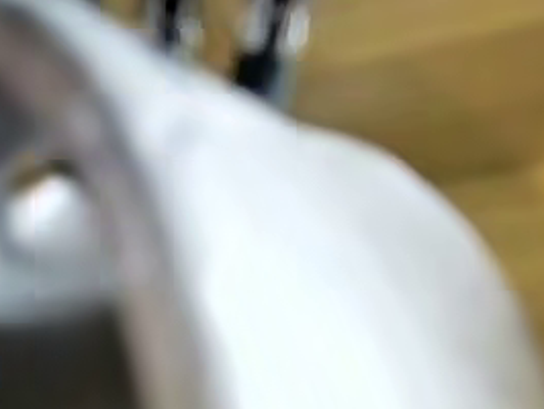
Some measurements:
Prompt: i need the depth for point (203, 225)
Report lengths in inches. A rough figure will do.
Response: Approximately 3 inches

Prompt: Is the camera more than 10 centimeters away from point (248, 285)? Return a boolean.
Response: False

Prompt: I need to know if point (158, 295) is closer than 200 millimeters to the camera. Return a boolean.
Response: True

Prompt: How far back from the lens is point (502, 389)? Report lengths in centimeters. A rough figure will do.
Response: Approximately 12 centimeters

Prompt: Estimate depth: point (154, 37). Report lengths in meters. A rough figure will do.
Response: Approximately 0.13 meters

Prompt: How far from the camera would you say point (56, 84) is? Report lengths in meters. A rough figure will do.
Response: Approximately 0.07 meters

